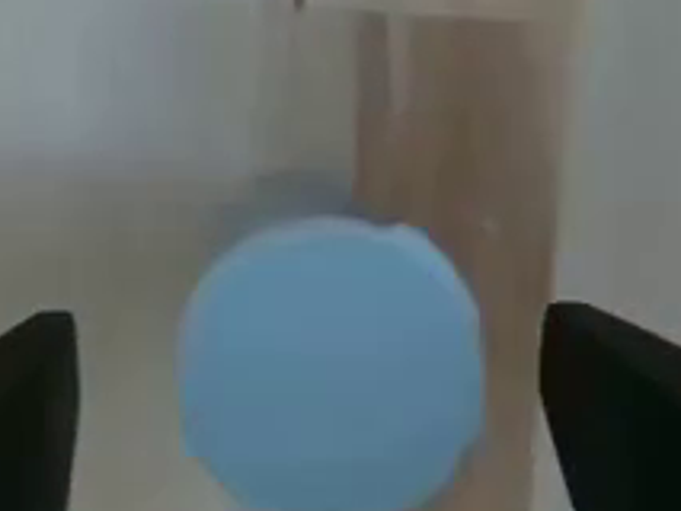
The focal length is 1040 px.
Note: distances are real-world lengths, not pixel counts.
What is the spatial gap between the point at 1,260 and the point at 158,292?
0.076 ft

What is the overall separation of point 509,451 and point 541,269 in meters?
0.03

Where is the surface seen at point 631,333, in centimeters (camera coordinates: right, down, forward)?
(2.6, 0.7, 10.0)

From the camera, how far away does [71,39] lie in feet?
0.46

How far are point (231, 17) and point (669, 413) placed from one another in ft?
0.28

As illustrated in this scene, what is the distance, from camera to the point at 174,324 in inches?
5.89

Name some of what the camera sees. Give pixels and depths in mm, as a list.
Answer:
- pale round cap (327, 372): 90 mm

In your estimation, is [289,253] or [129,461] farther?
[129,461]

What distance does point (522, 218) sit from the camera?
15.2 centimetres

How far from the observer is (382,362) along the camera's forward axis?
0.297 feet

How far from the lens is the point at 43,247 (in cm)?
14.6

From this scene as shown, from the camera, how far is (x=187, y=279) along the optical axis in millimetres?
149

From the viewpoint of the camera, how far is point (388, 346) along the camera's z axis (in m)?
0.09

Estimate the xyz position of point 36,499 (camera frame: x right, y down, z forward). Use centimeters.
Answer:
(-2.7, 2.1, 8.9)

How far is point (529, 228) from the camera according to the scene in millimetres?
152

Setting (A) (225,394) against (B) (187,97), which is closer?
(A) (225,394)

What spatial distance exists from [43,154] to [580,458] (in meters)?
0.08

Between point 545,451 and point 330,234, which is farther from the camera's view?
point 545,451
